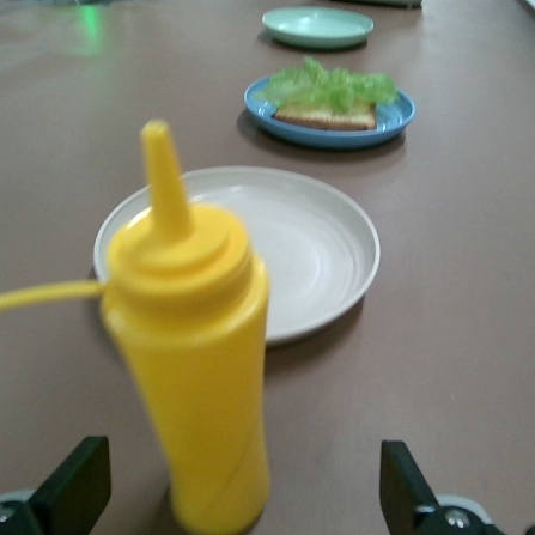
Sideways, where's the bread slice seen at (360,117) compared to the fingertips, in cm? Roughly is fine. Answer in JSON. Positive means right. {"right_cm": 10}
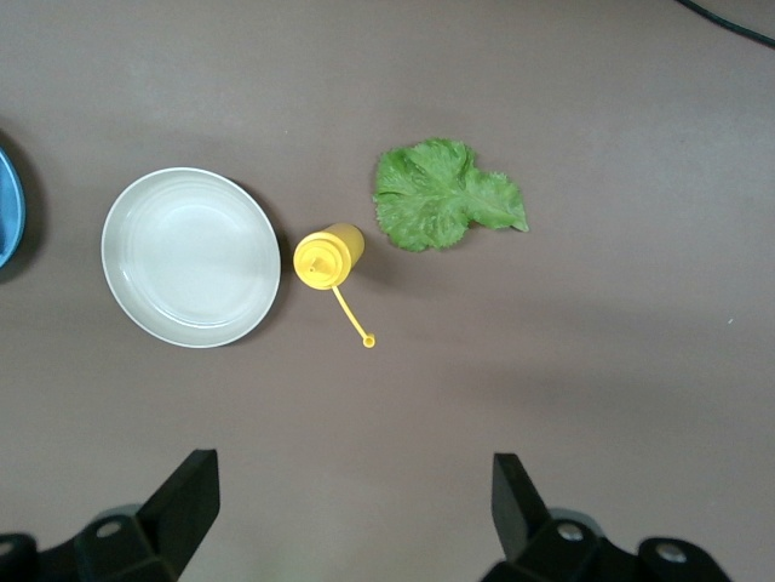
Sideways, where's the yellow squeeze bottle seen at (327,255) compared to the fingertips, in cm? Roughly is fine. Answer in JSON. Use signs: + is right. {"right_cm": -4}
